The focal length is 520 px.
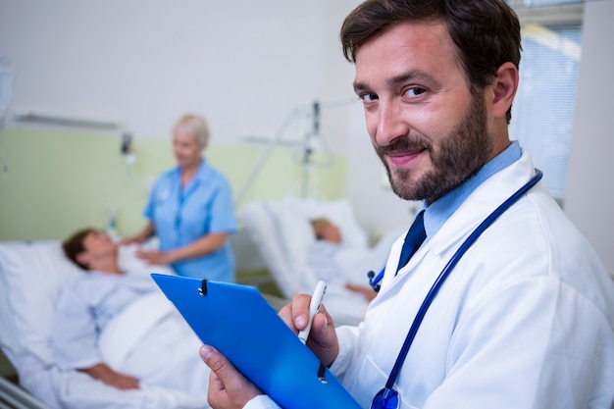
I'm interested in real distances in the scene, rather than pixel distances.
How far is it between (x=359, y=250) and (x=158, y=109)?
4.66 ft

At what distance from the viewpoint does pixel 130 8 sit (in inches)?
109

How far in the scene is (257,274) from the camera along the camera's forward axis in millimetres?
3447

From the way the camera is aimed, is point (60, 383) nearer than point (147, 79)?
Yes

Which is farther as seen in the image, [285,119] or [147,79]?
[285,119]

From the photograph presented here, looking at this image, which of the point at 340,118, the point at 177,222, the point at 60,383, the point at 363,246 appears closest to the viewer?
the point at 60,383

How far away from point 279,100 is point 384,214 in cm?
109

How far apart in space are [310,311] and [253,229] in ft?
7.06

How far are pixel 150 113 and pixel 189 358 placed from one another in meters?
1.61

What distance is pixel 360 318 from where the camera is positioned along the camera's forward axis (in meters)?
2.01

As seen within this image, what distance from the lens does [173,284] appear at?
771 millimetres

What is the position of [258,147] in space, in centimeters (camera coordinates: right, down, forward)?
(-33, -38, 352)

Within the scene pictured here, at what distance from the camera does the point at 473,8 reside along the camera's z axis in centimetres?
80

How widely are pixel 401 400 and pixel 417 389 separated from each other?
30mm

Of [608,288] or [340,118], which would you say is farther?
[340,118]

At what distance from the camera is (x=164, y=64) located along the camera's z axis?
296 centimetres

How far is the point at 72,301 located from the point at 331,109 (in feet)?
7.87

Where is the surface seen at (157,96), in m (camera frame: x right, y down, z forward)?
(-0.84, -0.61, 2.94)

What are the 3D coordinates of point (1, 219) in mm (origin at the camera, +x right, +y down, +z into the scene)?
(-1391, 67, 2379)

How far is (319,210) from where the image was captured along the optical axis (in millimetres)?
3264

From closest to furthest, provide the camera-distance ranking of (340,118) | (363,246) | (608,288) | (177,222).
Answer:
(608,288) → (177,222) → (363,246) → (340,118)

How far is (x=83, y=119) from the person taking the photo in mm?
2574

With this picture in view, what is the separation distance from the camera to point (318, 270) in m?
2.96
